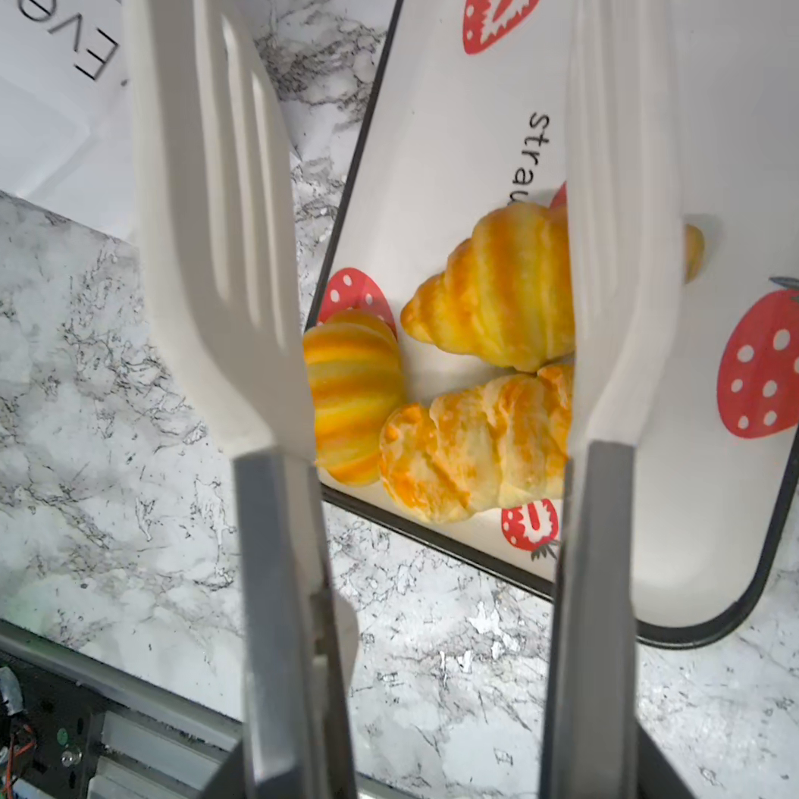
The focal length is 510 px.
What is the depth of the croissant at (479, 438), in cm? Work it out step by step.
Physical span ≈ 5.5 cm
Opposite edges: (468, 389), (496, 507)
Apparent span = √((496 - 468)² + (507 - 389)²) = 121 px
Distance from the camera = focal length · physical span / apparent span = 510 · 5.5 / 121 = 23.2 cm
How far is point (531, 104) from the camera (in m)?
0.288
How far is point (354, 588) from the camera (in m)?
0.306
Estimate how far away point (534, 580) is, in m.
0.257
